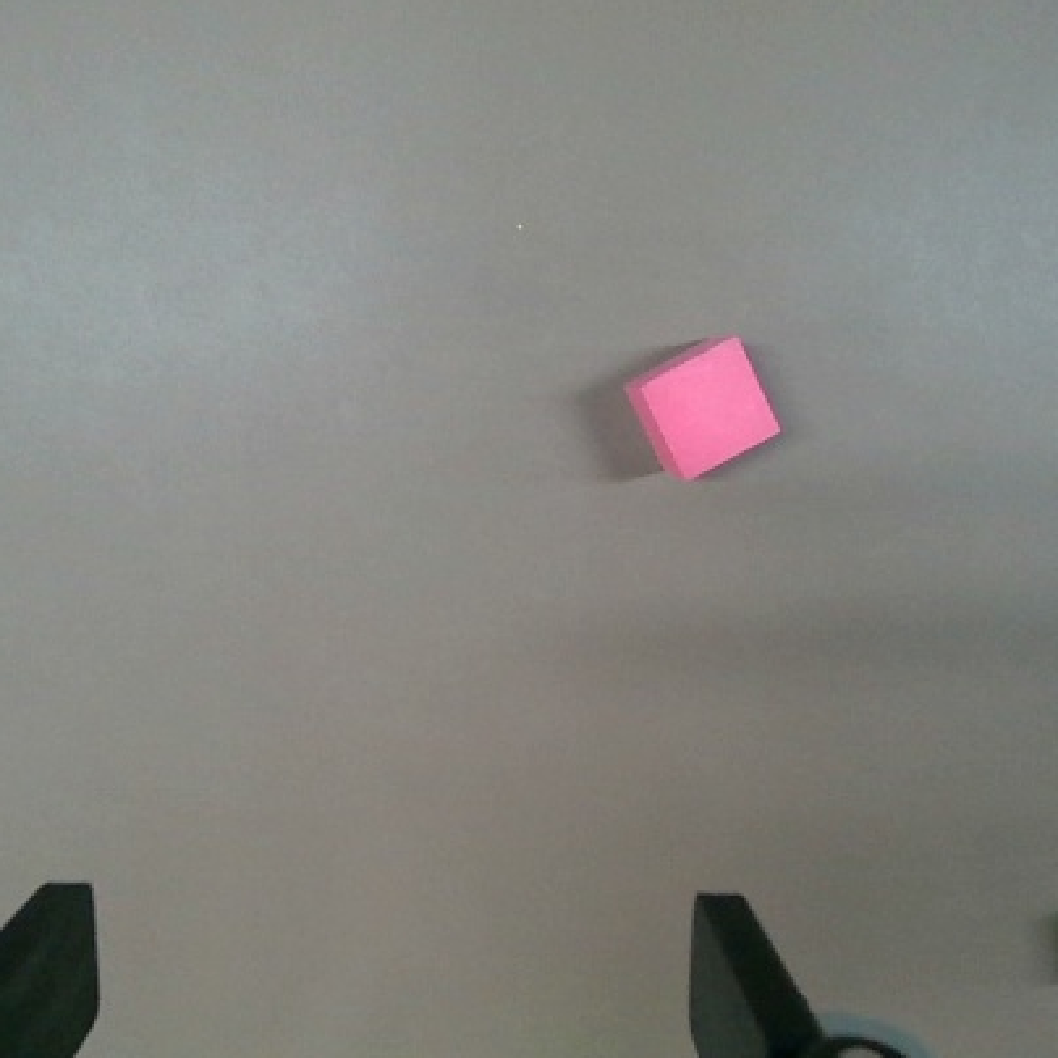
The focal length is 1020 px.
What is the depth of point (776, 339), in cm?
60.7
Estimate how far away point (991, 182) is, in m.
0.59
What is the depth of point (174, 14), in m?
0.58
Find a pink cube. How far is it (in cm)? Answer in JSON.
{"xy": [703, 409], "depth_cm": 55.9}
